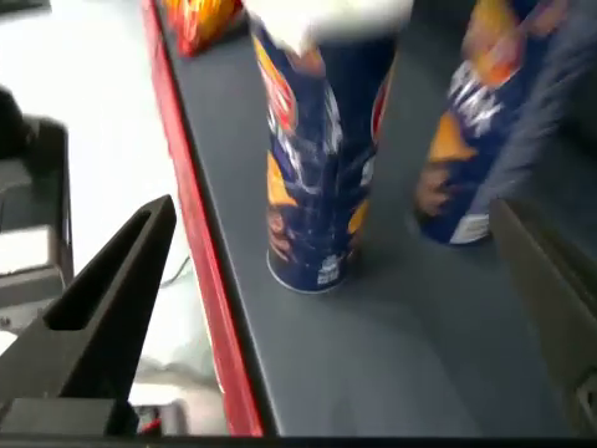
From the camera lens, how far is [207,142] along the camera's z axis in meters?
0.417

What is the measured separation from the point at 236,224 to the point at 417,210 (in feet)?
0.491

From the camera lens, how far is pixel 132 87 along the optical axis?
6.398 feet

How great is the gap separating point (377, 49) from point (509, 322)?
0.739ft

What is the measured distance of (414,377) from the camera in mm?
267

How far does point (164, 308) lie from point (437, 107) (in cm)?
110.5

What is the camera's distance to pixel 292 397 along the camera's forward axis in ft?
0.854

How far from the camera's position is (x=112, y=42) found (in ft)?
7.194

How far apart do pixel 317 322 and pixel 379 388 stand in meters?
0.060

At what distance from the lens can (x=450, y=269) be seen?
1.036 ft

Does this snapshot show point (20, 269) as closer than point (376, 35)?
No

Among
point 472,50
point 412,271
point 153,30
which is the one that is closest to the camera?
point 472,50

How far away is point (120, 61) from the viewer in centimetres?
208.7

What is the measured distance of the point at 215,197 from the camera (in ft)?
1.204

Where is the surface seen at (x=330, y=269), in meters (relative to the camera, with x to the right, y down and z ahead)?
(0.022, 0.032, 0.283)

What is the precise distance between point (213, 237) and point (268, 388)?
0.138 meters

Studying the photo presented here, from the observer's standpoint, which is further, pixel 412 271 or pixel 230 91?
pixel 230 91

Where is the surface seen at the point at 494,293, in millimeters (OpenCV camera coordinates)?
(147, 52, 304)

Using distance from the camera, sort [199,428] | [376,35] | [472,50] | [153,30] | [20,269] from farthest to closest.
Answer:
[199,428], [153,30], [20,269], [472,50], [376,35]

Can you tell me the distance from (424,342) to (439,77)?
0.317 metres

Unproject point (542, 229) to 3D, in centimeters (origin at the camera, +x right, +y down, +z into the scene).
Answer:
(6.2, 0.1, 10.2)

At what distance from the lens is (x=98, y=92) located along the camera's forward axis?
76.60 inches

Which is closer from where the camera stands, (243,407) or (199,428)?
(243,407)
